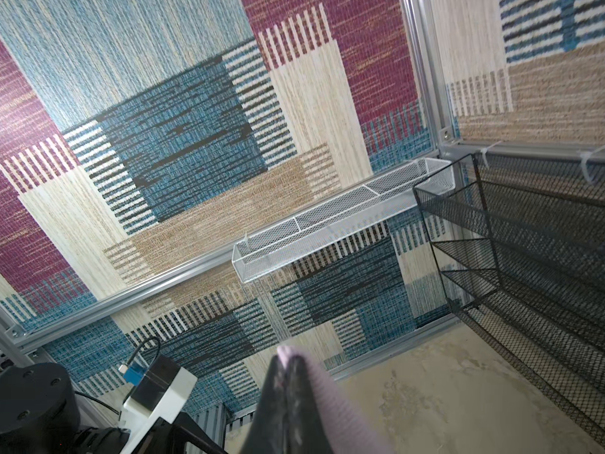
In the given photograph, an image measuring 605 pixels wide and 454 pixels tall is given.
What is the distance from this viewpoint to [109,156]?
0.467m

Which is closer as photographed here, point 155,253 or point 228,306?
point 155,253

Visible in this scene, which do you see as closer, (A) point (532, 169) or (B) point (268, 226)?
(A) point (532, 169)

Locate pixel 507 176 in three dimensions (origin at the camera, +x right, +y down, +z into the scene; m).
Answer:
(0.332, -0.077, 0.440)

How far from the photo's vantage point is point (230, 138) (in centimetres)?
49.7

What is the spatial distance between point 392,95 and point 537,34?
222mm

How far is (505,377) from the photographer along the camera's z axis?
0.523 m

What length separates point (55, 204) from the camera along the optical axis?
1.554ft

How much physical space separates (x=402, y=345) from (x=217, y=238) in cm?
52.2

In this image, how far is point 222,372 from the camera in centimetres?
67.0

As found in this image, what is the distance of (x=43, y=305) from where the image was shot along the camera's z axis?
529 millimetres

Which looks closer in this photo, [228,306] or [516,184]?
[516,184]

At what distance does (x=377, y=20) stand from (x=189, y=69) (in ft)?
1.176

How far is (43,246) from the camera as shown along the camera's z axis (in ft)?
1.616

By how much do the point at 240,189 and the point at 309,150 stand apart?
16.3 cm

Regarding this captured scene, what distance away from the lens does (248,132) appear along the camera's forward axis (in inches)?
19.69

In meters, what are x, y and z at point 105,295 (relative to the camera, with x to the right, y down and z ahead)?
(-0.445, 0.144, 0.547)
